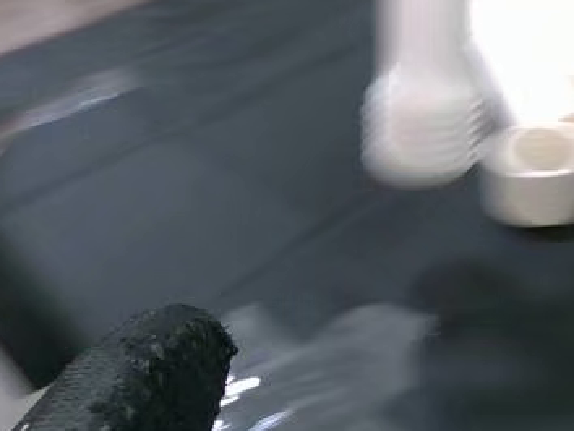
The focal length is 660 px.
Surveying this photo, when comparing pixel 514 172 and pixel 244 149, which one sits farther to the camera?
pixel 244 149

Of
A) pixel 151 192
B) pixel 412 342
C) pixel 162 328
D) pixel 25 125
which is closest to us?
pixel 162 328

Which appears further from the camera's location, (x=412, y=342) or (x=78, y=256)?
(x=78, y=256)

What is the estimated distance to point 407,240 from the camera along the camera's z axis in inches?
14.18

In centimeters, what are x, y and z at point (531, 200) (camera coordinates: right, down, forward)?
(13.0, -0.9, 34.1)

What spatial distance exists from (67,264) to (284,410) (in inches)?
7.77

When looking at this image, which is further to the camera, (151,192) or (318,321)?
(151,192)

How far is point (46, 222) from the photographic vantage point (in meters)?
0.466

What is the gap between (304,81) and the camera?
0.546m

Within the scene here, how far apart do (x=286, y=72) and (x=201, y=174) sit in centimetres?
15.1

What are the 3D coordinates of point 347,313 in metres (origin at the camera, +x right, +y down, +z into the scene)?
(0.030, 0.049, 0.327)

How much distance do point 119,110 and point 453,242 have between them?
0.337 meters

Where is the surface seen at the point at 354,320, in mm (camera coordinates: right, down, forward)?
(33, 52, 322)

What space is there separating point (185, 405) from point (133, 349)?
0.036 feet

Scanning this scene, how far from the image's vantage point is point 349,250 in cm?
36.5

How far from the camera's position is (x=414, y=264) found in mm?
343

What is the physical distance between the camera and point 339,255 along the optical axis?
1.195 feet

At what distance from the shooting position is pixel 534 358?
275 mm

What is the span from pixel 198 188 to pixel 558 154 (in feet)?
0.758

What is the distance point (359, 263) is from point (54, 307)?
19.2cm

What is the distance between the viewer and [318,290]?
0.346 metres

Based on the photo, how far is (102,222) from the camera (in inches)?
17.61

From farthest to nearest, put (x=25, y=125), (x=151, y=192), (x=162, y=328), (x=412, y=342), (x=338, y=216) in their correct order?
(x=25, y=125) > (x=151, y=192) > (x=338, y=216) > (x=412, y=342) > (x=162, y=328)
